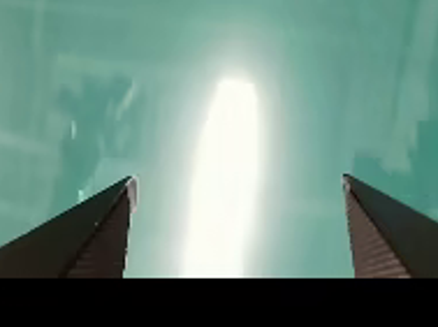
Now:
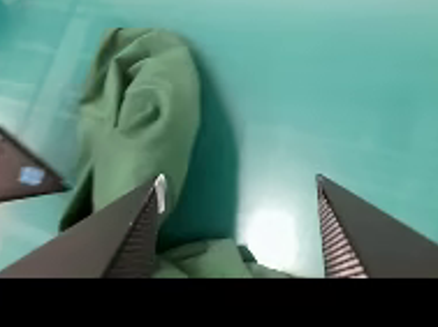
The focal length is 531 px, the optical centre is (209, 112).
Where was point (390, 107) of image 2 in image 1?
[310, 120]
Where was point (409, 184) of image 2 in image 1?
[337, 211]
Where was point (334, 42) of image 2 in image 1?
[241, 40]
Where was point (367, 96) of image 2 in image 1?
[284, 107]
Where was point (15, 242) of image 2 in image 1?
out of view
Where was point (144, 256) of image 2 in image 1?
on the gripper
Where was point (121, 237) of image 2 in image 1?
on the gripper
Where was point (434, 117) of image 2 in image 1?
[360, 130]
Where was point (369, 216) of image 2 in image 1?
on the gripper
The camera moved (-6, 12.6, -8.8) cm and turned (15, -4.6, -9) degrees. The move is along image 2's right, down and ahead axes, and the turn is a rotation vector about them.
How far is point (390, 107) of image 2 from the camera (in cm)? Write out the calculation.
Match in image 1: (310, 120)
Lens distortion: small
Corrected for the turn = (310, 120) rotated by (-15, 4.6, 9) degrees = (346, 285)
Disparity in y = 285 − 107 = 178 px
Pixels from centre = 285 − 112 = 173 px
Depth = (focal length × move down − pixels from centre × move ahead) ÷ disparity = (531 × 12.6 − 173 × (-8.8)) ÷ 178 = (6690.6 − (-1522.4)) ÷ 178 = 8213 ÷ 178 = 46.1 cm
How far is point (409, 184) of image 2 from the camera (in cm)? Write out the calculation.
Match in image 1: (337, 211)
Lens distortion: small
Corrected for the turn = (337, 211) rotated by (-15, 4.6, 9) degrees = (367, 396)
Disparity in y = 396 − 184 = 212 px
Pixels from centre = 396 − 112 = 284 px
Depth = (focal length × move down − pixels from centre × move ahead) ÷ disparity = (531 × 12.6 − 284 × (-8.8)) ÷ 212 = (6690.6 − (-2499.2)) ÷ 212 = 9189.8 ÷ 212 = 43.3 cm
